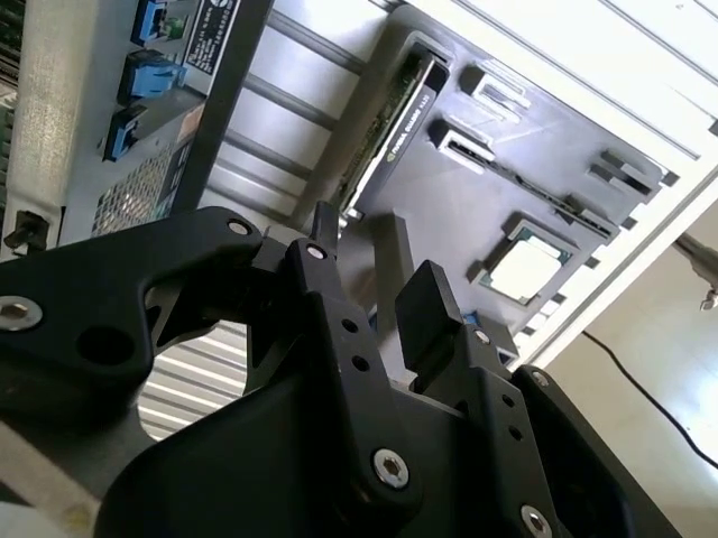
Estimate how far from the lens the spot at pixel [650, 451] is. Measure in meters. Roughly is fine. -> 1.87 m
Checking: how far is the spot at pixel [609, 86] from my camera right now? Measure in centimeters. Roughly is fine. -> 28 cm
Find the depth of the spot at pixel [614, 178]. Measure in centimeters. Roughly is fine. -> 28 cm
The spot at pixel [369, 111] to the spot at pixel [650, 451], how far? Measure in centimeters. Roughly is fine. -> 219 cm
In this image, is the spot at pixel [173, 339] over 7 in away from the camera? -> No
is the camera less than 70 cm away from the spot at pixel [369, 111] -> Yes
